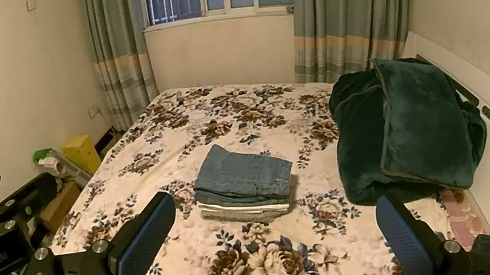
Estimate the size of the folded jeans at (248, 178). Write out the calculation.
Actual size ≈ 31.2 cm
Edge pixels: (200, 168), (289, 187)
Apparent size = √((289 - 200)² + (187 - 168)²) = 91 px
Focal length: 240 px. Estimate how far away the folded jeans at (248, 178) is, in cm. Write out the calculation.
Depth = focal length · actual size / apparent size = 240 · 31.2 / 91 = 82.3 cm
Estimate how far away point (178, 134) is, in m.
1.22
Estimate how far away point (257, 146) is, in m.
1.12
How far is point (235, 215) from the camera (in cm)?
75.5
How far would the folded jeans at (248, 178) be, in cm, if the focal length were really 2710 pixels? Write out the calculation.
Depth = focal length · actual size / apparent size = 2710 · 31.2 / 91 = 929.1 cm
